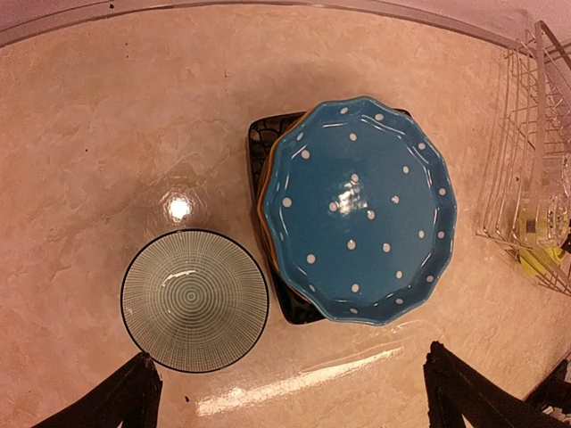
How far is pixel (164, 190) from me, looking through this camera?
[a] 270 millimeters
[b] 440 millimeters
[a]

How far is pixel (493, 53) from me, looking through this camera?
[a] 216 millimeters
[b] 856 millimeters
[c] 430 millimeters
[c]

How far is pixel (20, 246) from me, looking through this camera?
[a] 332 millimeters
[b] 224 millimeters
[b]

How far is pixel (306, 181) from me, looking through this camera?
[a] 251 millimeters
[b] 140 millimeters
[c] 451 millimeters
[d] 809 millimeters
[a]

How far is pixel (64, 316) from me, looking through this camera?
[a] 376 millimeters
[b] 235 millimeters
[b]

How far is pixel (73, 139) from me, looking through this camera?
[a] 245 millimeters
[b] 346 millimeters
[a]

